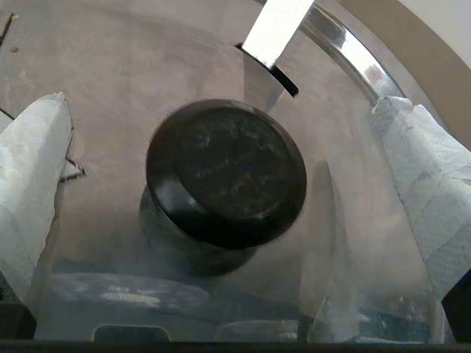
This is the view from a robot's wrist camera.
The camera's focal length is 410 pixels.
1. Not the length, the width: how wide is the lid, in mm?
44 millimetres
